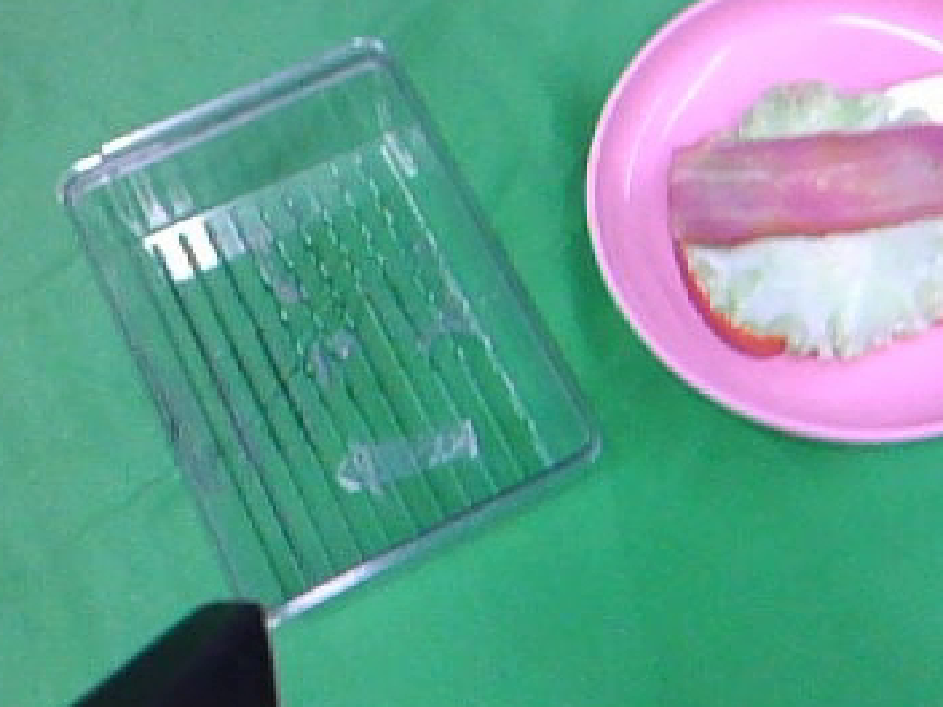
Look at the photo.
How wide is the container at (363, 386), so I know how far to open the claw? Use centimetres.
Looks like 14.6 cm.
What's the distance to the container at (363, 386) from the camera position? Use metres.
Estimated at 0.515 m.
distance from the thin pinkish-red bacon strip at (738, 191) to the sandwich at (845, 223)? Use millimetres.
Around 43 mm, point to point.
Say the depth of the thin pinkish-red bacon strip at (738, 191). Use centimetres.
That's 51.4 cm.
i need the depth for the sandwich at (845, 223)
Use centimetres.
About 50.9 cm.
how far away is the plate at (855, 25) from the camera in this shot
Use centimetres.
The depth is 55.7 cm.
